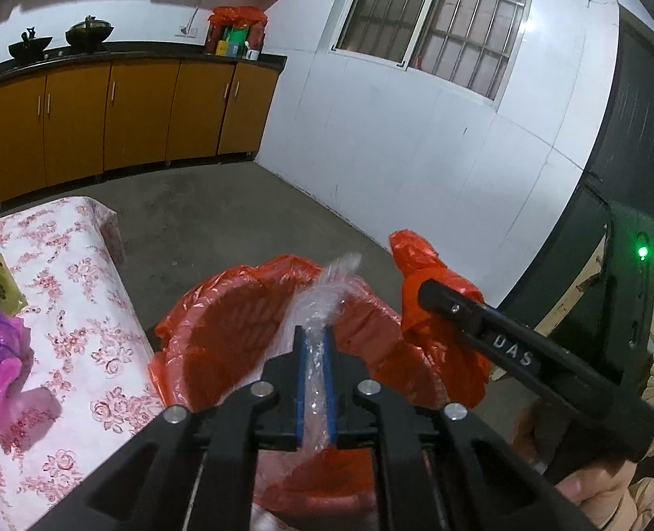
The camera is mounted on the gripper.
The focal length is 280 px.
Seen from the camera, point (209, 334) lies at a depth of 0.257 m.
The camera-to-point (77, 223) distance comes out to 0.269 m.
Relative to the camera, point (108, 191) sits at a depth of 1.139 m.
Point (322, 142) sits 1.603 m from the camera.
